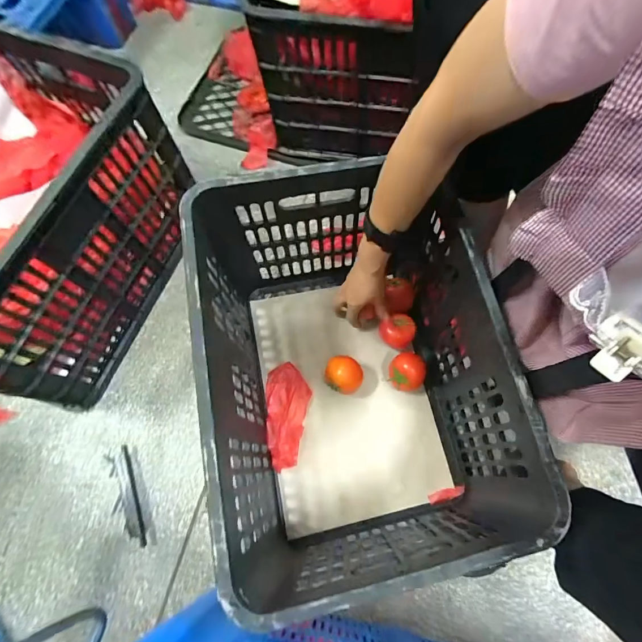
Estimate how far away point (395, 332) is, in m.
0.602
